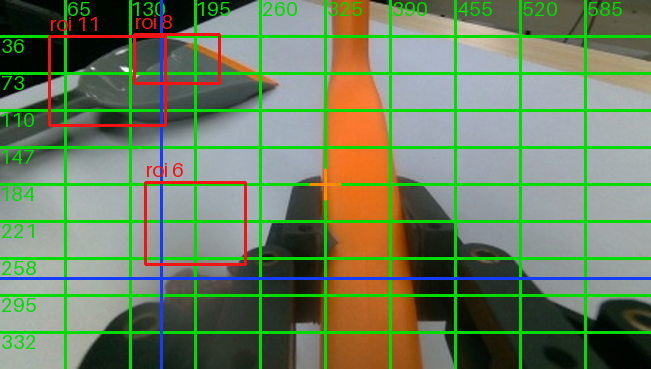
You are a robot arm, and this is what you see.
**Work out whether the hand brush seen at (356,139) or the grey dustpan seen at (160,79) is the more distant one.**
the grey dustpan

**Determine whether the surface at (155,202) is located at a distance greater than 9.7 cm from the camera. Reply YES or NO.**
YES

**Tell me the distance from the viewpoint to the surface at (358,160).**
8.8 cm

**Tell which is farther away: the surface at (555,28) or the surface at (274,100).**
the surface at (555,28)

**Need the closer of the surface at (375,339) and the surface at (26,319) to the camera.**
the surface at (375,339)

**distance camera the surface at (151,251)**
20.9 cm

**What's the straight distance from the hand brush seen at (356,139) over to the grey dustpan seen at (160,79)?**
36.0 cm

